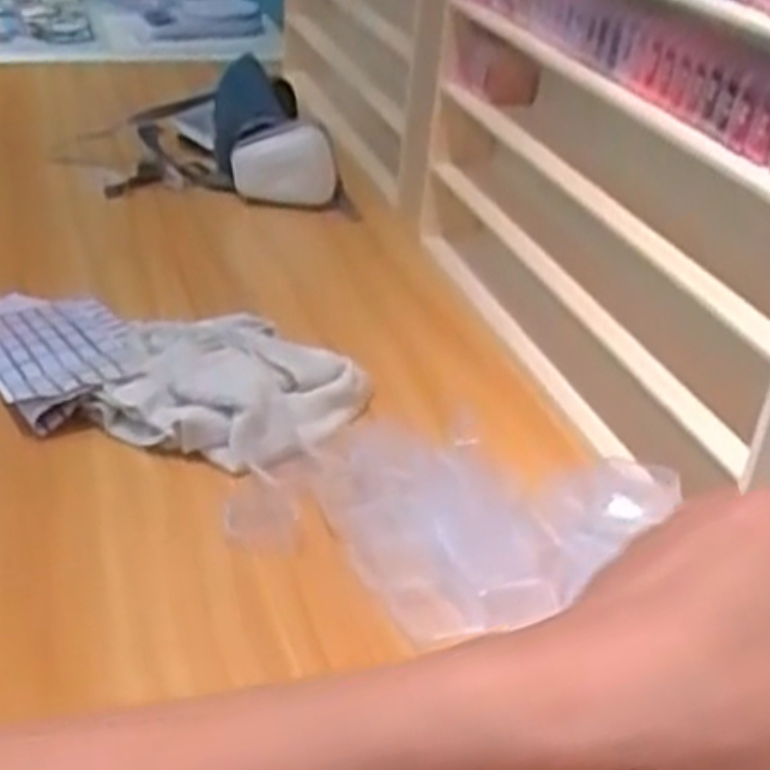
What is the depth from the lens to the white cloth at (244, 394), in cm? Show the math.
Opposite edges: (132, 331), (370, 398)
Actual size across the line of sight ≈ 17.7 cm
Size in pixels = √((370 − 132)² + (398 − 331)²) = 247 px
Focal length ≈ 1180 px
Distance from the camera = focal length × actual size / size in pixels = 1180 × 17.7 / 247 = 84.6 cm
